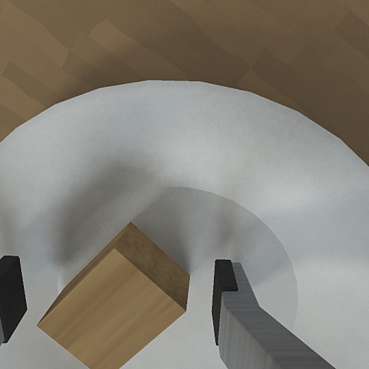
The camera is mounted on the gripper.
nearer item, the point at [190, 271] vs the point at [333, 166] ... The point at [333, 166]
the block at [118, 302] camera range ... 124 millimeters
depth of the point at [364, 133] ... 130 millimeters
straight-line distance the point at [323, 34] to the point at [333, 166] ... 48 millimeters
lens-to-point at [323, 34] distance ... 122 millimeters
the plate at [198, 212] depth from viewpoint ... 139 millimeters
